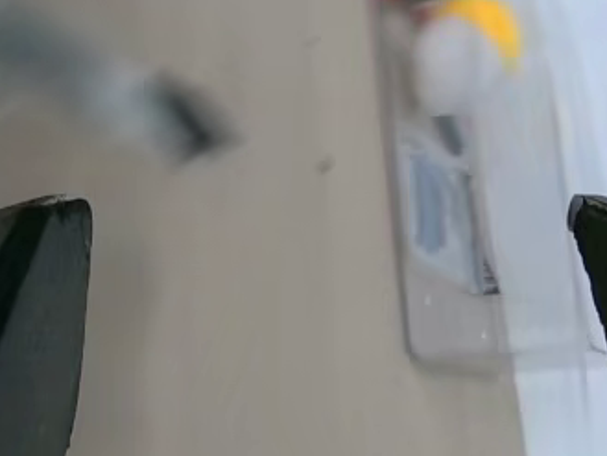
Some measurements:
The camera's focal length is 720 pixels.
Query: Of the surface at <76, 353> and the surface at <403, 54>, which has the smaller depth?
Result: the surface at <76, 353>
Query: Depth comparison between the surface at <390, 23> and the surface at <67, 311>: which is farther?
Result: the surface at <390, 23>
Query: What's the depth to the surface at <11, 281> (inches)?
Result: 2.7 inches
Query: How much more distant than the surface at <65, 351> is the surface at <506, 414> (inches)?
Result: 16.0 inches
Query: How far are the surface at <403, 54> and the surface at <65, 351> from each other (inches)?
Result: 15.6 inches
